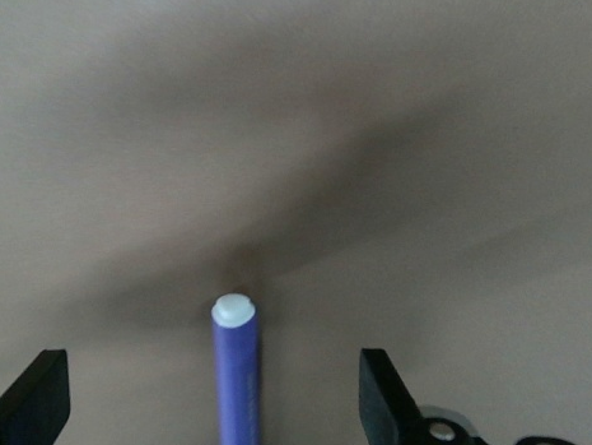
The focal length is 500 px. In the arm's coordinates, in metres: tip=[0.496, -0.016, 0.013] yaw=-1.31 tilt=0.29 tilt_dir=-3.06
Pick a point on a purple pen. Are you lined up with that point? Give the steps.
Purple pen: pixel (238, 397)
Where the gripper would land: (218, 339)
Offset right in the image ≈ 0.006 m
Offset up in the image ≈ -0.028 m
Image right, in the arm's axes = (cos(yaw), sin(yaw)) = (cos(-1.31), sin(-1.31)) = (0.258, -0.966)
Image up, in the arm's axes = (-sin(yaw), cos(yaw)) = (0.966, 0.258)
Move = offset right · image right + offset up · image up = 0.006 · (0.258, -0.966) + (-0.028) · (0.966, 0.258) = (-0.025, -0.013) m
New position = tip + move = (0.496, -0.016) + (-0.025, -0.013) = (0.471, -0.029) m
Distance to move = √((-0.025)² + (-0.013)²) = 0.028 m
Lined up (within 0.02 m)? 0.028 ≥ 0.02, so no
